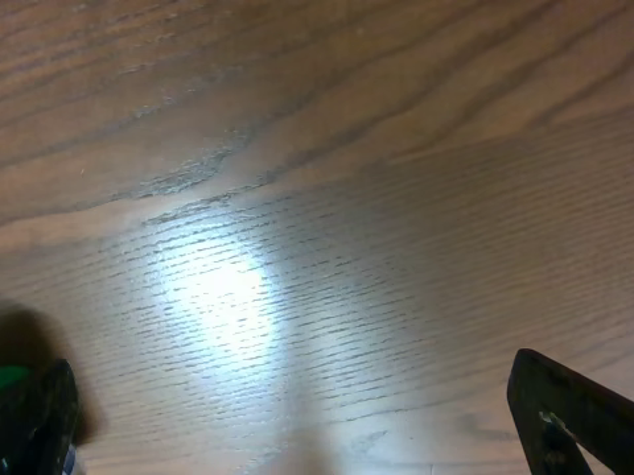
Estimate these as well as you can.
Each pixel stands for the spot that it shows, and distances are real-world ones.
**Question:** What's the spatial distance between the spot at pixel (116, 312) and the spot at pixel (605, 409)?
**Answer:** 221 mm

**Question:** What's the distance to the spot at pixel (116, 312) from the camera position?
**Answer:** 228 mm

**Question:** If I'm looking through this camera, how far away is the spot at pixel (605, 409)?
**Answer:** 70 mm

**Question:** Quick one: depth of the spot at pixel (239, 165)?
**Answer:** 199 mm

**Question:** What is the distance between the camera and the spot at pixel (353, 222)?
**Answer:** 217 mm

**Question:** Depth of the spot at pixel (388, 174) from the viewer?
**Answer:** 208 mm

